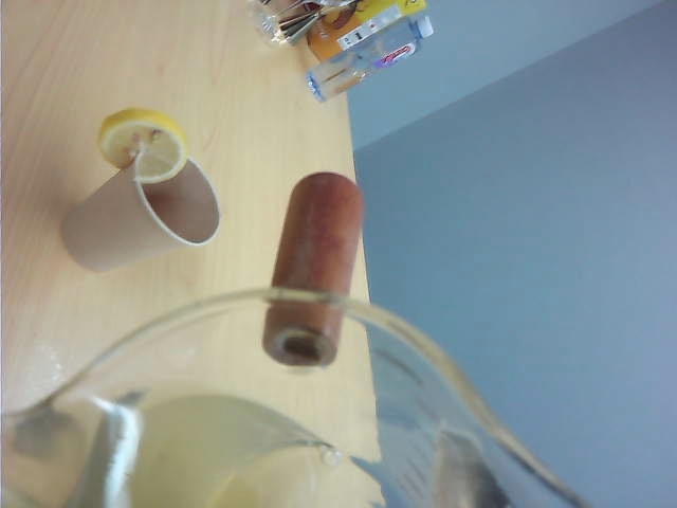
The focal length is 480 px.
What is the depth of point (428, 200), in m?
2.229
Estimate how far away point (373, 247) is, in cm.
227.7
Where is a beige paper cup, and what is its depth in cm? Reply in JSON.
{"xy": [132, 221], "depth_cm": 31.4}
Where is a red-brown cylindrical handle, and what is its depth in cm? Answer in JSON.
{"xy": [323, 221], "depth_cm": 10.3}
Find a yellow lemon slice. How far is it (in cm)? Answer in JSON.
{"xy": [140, 137], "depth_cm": 31.0}
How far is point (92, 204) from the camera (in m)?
0.334
